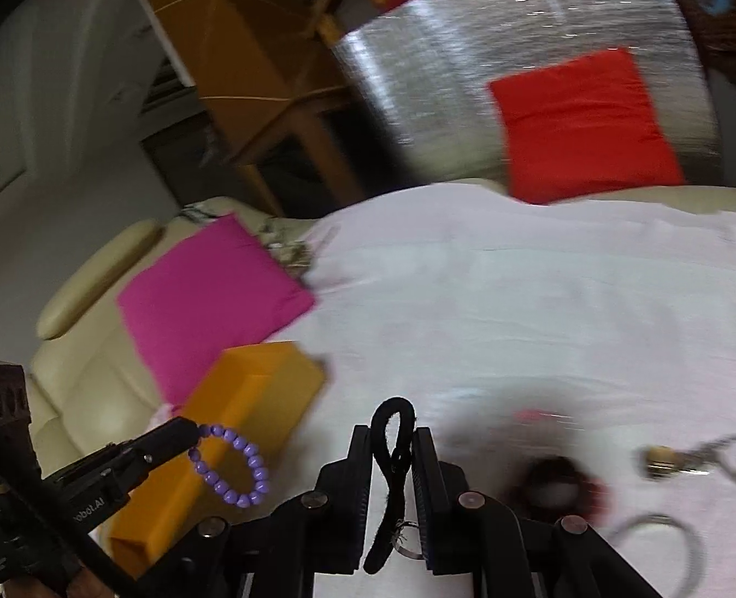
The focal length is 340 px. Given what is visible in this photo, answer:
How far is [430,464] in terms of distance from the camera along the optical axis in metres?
0.088

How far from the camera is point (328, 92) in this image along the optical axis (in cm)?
92.5

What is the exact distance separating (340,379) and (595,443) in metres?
0.281

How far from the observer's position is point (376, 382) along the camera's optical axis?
34.3 centimetres

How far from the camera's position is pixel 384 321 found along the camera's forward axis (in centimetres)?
44.8

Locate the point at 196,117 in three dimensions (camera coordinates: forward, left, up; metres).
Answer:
(4.107, 2.587, 2.838)

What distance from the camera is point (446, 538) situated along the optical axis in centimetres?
6.2

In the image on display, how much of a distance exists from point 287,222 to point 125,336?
24.11 inches

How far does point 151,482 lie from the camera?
1.163 ft

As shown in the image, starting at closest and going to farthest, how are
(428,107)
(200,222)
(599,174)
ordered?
(599,174) < (428,107) < (200,222)

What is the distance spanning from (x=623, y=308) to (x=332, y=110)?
992 mm

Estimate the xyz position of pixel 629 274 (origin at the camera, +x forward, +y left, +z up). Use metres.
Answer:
(0.272, -0.269, 0.036)

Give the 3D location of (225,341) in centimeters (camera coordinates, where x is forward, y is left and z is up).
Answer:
(60.3, 27.4, -7.4)

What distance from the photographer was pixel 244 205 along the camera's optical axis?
3.859 ft

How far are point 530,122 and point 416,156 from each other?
1.436 feet

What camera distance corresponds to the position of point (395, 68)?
0.849 metres

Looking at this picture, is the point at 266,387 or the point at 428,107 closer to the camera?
the point at 266,387

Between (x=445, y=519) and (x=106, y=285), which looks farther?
(x=106, y=285)

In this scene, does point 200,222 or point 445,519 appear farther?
point 200,222

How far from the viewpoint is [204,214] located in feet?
3.401

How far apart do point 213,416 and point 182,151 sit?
4881 mm

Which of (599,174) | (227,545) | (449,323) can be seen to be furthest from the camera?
(599,174)

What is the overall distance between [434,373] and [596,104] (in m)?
0.714
